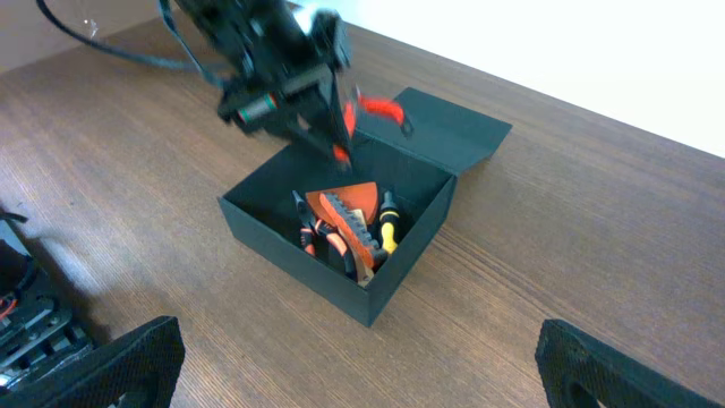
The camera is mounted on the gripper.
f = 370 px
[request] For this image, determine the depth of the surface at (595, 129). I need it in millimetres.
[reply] 605 millimetres
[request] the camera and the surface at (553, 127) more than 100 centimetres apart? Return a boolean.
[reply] false
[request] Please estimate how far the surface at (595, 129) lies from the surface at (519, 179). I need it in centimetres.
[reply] 19.7 centimetres
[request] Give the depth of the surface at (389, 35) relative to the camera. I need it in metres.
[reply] 0.826 metres
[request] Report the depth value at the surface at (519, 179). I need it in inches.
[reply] 20.9 inches
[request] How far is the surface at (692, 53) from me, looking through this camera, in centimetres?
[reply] 51.3 centimetres
